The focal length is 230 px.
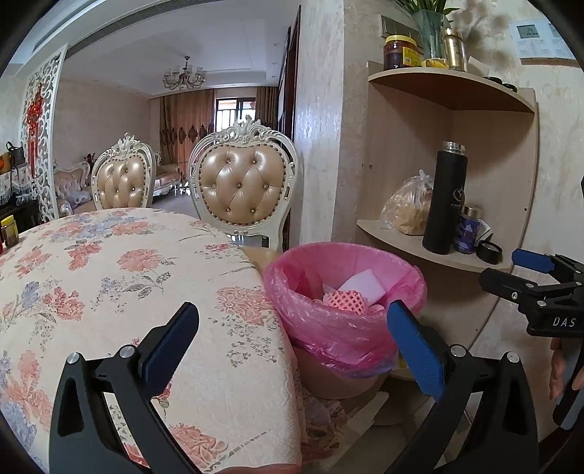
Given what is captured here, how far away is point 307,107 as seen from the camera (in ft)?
2.901

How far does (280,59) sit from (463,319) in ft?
13.371

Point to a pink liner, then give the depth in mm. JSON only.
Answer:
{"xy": [347, 328], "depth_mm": 231}

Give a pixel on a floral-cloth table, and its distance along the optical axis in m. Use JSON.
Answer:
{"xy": [110, 284], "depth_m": 0.274}

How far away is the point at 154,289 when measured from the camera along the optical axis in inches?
11.15

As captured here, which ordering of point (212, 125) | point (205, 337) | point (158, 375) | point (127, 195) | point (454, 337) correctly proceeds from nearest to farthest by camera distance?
1. point (158, 375)
2. point (205, 337)
3. point (454, 337)
4. point (127, 195)
5. point (212, 125)

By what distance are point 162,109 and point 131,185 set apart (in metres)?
4.988

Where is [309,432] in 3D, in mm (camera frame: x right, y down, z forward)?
(27, 340, 291)

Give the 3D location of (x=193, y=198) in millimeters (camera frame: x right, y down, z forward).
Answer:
(-494, -208, 1010)

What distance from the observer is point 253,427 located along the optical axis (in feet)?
0.424

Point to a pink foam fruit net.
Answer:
(347, 301)

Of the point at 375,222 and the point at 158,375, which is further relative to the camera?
the point at 375,222

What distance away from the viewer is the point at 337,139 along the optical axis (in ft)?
1.664

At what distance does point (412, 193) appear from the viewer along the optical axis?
44.3 cm

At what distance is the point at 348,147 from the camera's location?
1.622 feet

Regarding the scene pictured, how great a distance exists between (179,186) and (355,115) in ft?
16.113

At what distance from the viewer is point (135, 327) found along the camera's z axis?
0.689 ft

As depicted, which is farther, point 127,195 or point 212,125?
point 212,125

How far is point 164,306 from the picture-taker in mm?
254

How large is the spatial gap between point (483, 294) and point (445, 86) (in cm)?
48.9
